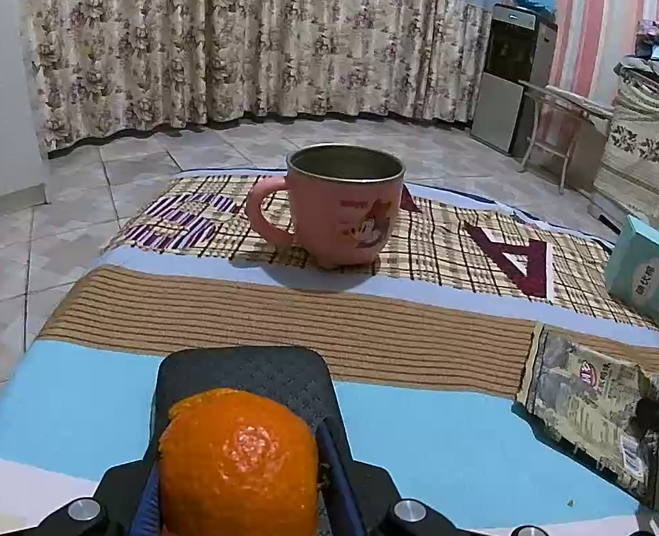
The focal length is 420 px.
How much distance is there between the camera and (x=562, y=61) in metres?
2.351

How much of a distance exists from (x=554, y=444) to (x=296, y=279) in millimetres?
191

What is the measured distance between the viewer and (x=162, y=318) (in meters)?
0.228

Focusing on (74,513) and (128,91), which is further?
(128,91)

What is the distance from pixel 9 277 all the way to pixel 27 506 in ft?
3.754

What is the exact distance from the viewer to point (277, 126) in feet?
7.578

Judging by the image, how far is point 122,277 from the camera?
25.1cm

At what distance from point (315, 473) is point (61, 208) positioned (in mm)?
1564

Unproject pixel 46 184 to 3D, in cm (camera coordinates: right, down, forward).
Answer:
(-105.2, -35.9, 134.2)

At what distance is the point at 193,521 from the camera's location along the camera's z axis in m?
0.077

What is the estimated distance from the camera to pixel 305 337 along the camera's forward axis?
23.5cm

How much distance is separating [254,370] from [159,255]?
0.453 feet

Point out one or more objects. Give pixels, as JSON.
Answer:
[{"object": "black textured case", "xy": [246, 381]}]

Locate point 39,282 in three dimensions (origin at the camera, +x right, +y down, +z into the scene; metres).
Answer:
(-0.777, 0.016, 0.954)

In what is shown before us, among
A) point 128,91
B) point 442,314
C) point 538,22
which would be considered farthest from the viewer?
point 538,22

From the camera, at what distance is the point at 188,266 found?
0.275 metres

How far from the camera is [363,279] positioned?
29.1cm

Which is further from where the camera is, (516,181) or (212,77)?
(516,181)
